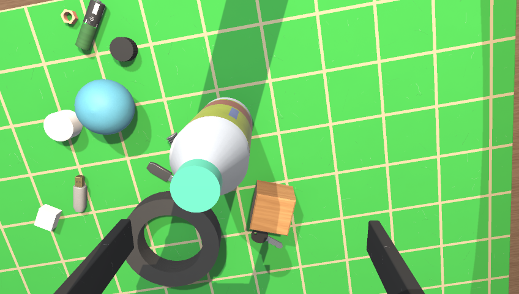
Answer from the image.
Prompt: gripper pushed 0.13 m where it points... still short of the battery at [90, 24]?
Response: Yes

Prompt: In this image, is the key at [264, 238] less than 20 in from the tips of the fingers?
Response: Yes

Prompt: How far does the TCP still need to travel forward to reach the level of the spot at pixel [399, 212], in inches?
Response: Something like 10.3 in.

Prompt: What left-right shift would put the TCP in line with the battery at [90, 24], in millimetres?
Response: Just about 175 mm left.

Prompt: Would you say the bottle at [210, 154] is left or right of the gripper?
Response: The answer is left.

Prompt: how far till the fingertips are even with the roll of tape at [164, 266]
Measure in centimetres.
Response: Still 23.7 cm.

